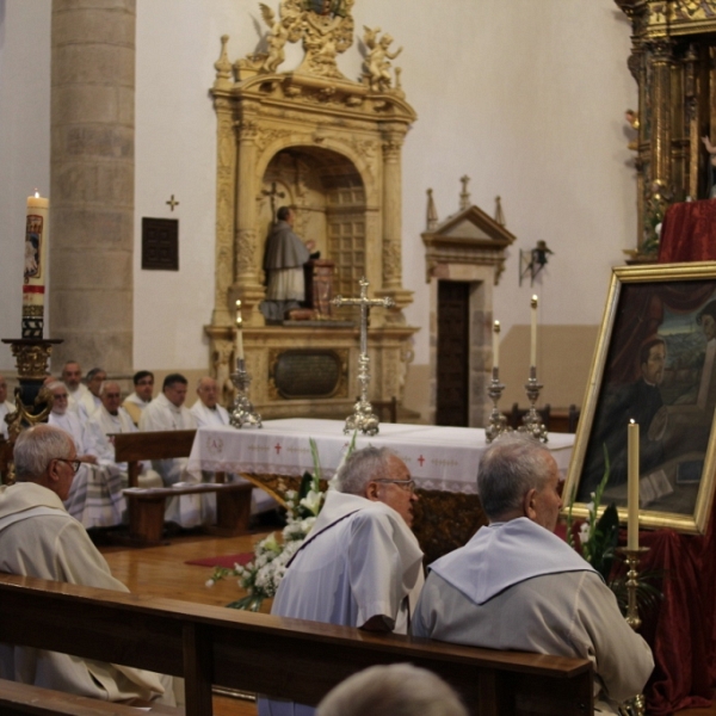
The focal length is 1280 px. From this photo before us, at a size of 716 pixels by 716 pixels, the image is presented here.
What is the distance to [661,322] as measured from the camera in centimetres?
577

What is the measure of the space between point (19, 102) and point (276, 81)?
2.83 m

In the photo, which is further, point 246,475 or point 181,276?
point 181,276

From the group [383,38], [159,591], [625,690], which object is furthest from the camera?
[383,38]

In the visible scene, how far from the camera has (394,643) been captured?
9.71 feet

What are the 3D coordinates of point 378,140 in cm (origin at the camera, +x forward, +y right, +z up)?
(1587, 26, 270)

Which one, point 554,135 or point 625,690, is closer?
point 625,690

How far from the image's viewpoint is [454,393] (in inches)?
679

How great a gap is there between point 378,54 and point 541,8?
3.38m

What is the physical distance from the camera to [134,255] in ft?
44.1

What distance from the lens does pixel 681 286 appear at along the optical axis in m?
5.74

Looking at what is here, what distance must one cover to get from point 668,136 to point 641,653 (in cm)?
508

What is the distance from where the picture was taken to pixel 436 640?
3059mm

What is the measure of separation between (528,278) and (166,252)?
5.91m

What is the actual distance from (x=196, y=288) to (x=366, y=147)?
311 cm

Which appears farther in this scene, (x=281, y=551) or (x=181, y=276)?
(x=181, y=276)

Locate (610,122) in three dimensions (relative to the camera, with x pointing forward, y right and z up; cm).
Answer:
(1777, 350, 327)

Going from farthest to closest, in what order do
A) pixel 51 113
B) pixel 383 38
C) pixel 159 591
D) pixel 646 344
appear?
pixel 383 38 > pixel 51 113 > pixel 159 591 > pixel 646 344

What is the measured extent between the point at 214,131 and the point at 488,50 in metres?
4.75

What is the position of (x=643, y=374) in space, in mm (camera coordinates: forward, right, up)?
(5734, 1278, -72)

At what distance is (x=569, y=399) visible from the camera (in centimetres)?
1794

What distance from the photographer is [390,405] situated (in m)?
14.9

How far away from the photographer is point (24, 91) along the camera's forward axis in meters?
13.4
